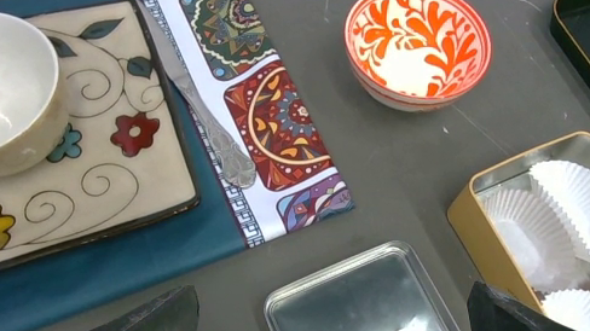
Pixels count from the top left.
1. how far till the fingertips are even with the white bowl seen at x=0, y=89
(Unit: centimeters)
~22.6 centimeters
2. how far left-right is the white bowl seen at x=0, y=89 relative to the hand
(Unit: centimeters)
24.9 centimeters left
